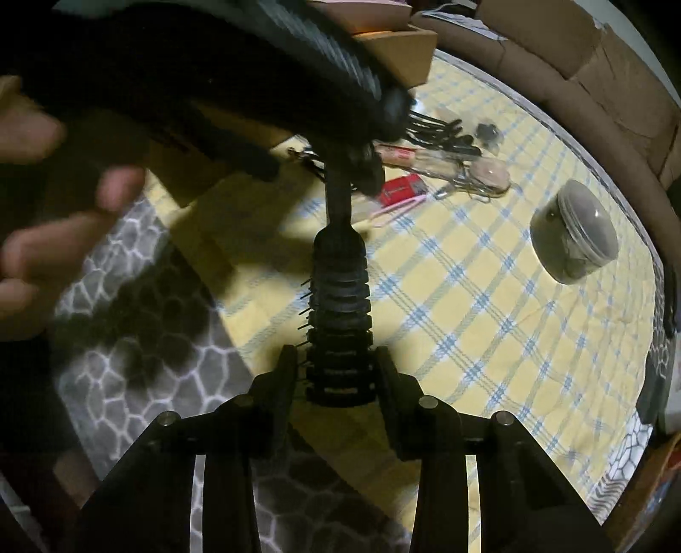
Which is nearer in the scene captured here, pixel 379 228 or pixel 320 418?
pixel 320 418

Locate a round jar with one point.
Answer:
(575, 232)

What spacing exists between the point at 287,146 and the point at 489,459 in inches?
10.59

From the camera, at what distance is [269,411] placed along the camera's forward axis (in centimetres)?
7.5

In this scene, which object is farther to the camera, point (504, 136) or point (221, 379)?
point (504, 136)

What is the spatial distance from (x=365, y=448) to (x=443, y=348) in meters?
0.084

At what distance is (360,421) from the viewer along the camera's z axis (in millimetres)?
147

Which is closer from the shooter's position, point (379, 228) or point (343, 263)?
point (343, 263)

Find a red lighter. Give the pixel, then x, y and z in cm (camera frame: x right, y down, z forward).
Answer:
(400, 189), at (5.4, -7.6, 19.9)

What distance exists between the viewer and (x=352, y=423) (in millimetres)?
146

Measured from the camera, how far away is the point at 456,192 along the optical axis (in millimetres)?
210

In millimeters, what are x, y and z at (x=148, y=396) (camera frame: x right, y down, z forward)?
(-140, 85, 147)

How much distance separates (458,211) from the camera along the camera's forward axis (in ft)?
0.666

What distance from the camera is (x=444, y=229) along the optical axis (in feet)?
0.643

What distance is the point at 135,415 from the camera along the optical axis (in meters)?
0.140

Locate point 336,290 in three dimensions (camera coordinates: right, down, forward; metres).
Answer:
(0.001, 0.003, 0.125)

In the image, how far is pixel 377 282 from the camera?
0.180m

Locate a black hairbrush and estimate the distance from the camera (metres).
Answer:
(341, 315), 0.121 metres

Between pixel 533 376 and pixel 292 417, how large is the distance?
0.183 metres

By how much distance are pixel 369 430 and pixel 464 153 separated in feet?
0.816
